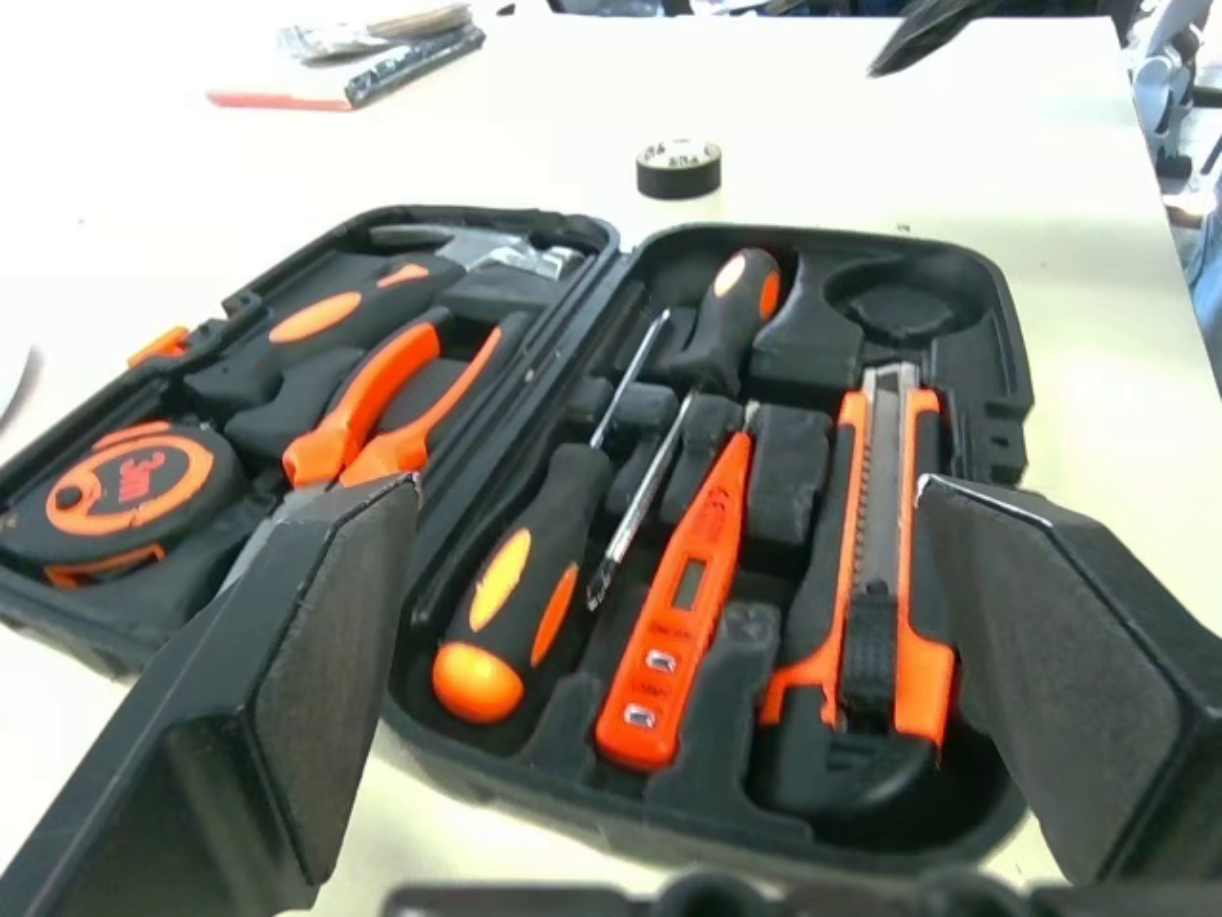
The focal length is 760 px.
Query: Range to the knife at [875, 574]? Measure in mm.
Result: Its depth is about 184 mm.
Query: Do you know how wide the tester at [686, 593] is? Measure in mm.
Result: Close to 18 mm.
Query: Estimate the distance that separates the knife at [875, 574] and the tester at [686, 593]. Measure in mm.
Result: My estimate is 46 mm.
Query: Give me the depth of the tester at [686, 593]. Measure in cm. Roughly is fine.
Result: Around 18 cm.
